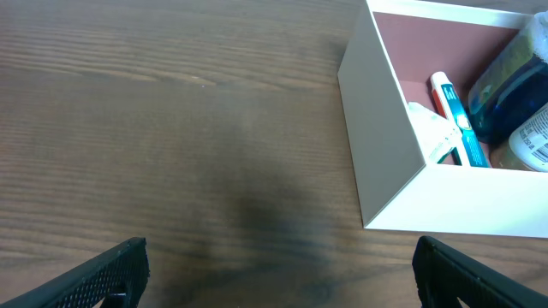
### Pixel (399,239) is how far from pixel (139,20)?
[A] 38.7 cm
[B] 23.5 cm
[A] 38.7 cm

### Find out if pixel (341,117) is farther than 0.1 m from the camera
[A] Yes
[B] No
[A] Yes

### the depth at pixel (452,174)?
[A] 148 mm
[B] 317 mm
[A] 148 mm

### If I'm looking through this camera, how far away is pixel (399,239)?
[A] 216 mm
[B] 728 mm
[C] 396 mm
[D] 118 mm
[A] 216 mm

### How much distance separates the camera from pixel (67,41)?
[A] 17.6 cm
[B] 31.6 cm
[B] 31.6 cm

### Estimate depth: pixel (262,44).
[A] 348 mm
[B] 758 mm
[A] 348 mm

